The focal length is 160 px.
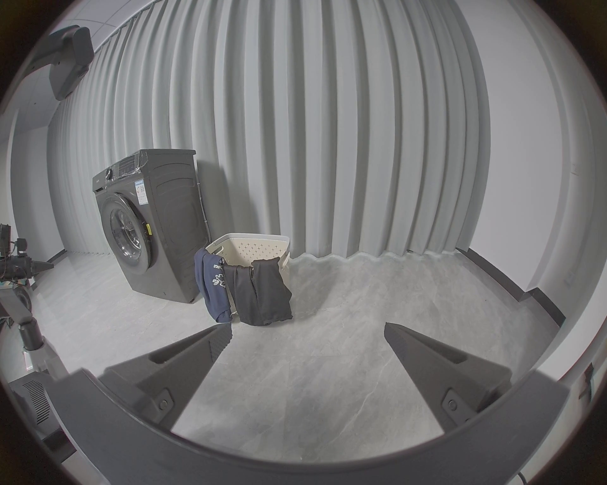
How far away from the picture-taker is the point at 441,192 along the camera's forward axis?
3.346 feet

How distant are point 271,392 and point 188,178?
1104mm

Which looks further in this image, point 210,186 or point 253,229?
point 253,229

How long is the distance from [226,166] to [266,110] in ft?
1.413

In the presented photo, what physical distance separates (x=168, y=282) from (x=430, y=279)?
163.7 cm

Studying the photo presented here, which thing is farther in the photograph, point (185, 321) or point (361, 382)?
point (185, 321)

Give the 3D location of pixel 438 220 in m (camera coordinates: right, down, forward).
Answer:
(1.105, -0.179, 1.121)

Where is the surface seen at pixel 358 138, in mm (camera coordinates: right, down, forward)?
(330, -629, 866)

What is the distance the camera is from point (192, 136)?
860 mm

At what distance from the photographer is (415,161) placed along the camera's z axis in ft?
3.003

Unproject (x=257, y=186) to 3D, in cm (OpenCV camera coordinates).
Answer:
(-30.5, -37.2, 103.9)

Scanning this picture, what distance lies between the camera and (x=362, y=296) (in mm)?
879

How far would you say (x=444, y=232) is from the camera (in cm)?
112.7

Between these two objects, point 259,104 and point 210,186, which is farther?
point 210,186

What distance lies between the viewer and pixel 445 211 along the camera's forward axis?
106.8 cm

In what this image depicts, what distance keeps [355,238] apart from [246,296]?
88.2 cm

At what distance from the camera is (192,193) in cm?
83.1

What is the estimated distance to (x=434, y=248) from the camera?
122.2 centimetres

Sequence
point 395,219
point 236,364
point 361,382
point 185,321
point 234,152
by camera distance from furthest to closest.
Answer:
1. point 395,219
2. point 234,152
3. point 185,321
4. point 236,364
5. point 361,382

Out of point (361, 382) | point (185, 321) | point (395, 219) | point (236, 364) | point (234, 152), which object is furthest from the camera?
point (395, 219)

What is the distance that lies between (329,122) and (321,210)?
563mm

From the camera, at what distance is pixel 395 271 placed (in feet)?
3.557

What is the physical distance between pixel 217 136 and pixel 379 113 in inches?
42.50
